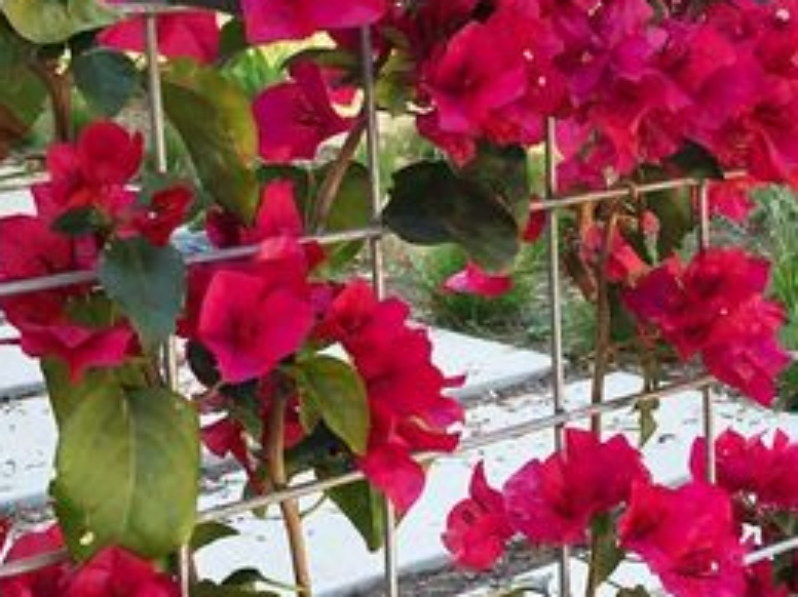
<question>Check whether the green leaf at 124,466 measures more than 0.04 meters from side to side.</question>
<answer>yep</answer>
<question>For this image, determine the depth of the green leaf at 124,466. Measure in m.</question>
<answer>1.2 meters</answer>
